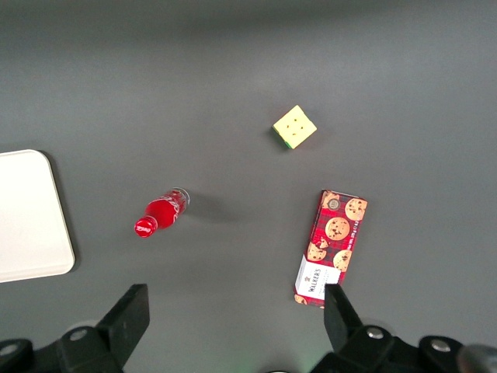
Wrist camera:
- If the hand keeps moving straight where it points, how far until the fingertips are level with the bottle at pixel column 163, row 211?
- 33.1 centimetres.
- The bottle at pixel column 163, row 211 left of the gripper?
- Yes.
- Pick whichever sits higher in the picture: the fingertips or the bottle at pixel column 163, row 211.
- The bottle at pixel column 163, row 211.
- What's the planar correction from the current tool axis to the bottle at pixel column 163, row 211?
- 13.7 centimetres left; 3.0 centimetres down.
